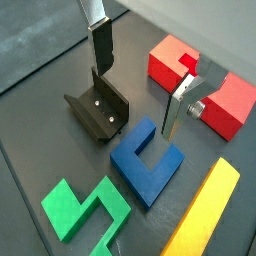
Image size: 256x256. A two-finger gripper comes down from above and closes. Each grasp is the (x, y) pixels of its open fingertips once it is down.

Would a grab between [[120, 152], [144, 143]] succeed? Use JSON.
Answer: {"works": false, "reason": "too_narrow"}

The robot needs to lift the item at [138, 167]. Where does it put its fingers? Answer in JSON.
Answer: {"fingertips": [[147, 163], [174, 193]]}

